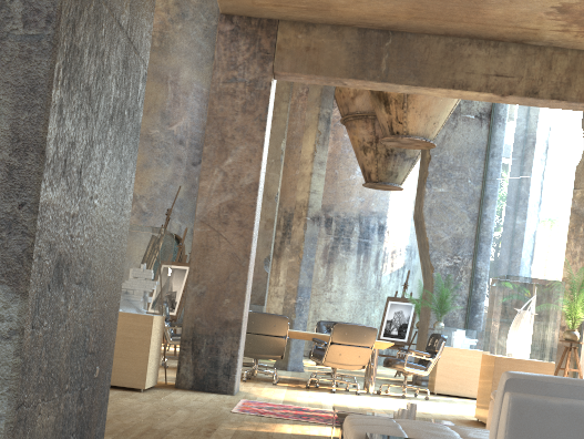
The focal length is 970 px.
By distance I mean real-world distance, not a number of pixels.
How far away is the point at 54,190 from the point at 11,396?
514mm

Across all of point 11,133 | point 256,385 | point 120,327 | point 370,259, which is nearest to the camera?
point 11,133

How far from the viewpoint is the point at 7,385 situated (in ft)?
7.21

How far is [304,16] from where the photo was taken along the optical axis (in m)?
9.97

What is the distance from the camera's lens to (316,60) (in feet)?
33.2

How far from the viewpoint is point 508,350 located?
31.1 m

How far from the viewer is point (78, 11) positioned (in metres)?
2.44

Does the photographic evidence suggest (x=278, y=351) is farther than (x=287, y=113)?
No

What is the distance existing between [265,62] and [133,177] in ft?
22.8

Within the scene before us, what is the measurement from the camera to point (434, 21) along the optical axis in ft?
31.9

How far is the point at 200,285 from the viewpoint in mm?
9909

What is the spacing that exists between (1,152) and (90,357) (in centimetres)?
90

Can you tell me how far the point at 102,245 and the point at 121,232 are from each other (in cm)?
27

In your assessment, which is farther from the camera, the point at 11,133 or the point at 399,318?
the point at 399,318

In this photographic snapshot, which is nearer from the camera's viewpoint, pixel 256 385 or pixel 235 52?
pixel 235 52

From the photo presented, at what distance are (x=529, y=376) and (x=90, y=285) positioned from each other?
2527 millimetres

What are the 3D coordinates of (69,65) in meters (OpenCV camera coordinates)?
(-0.54, -0.37, 2.40)

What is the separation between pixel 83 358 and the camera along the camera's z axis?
2.85 meters

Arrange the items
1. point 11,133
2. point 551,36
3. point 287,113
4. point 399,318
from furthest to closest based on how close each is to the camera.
point 399,318 → point 287,113 → point 551,36 → point 11,133

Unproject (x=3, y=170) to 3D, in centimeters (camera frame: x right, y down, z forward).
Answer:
(-67, -11, 225)

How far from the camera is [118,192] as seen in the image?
3.12m

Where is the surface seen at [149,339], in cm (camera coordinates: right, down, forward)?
(-133, 112, 894)

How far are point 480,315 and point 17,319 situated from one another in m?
24.5
